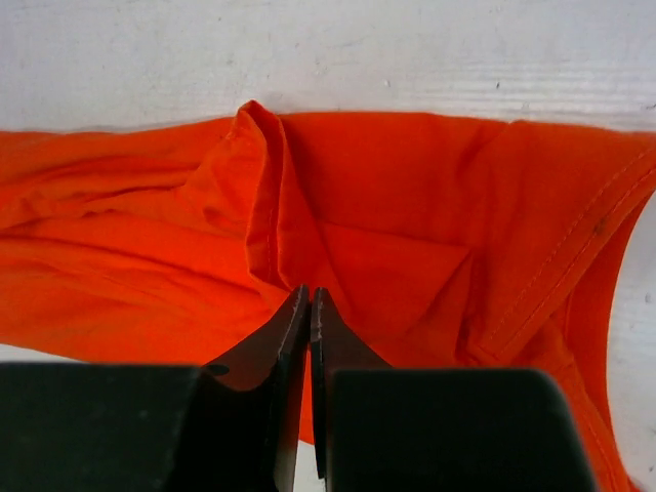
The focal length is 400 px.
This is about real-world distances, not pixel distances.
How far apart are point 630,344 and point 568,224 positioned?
7.5 cm

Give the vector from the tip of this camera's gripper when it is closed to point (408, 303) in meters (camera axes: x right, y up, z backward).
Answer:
(0.048, -0.010, -0.058)

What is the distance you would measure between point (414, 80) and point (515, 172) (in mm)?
71

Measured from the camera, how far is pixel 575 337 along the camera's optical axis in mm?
192

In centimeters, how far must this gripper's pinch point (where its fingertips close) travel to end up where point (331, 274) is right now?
7.7

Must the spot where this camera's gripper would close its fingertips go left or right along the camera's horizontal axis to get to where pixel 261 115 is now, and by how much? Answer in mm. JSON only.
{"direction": "left", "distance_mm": 31}

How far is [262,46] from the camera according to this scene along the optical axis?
0.776ft

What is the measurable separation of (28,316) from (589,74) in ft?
1.614

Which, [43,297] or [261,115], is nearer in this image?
[261,115]

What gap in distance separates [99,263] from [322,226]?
0.208 meters

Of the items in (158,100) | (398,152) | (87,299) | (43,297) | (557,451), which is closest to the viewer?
(557,451)

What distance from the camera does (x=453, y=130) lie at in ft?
0.636

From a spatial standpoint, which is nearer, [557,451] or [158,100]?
[557,451]

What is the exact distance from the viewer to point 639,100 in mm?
168

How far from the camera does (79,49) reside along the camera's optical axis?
0.986 ft

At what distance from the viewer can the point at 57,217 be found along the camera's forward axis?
34.3 cm

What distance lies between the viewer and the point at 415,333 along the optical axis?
20.9cm

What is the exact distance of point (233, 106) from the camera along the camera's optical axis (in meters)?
0.253

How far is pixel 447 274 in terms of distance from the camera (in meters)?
0.197

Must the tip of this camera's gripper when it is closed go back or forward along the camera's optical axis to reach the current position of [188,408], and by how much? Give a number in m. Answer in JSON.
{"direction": "back", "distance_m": 0.117}

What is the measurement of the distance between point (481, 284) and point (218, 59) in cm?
20.6

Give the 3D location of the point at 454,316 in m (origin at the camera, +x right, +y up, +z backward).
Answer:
(0.062, -0.031, -0.196)

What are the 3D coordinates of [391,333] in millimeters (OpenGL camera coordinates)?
(33, -43, -214)

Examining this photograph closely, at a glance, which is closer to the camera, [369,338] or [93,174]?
[369,338]

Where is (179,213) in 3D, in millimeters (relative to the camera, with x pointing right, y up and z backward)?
(-101, 26, -273)

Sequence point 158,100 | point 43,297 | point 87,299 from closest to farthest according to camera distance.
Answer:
point 158,100 → point 87,299 → point 43,297
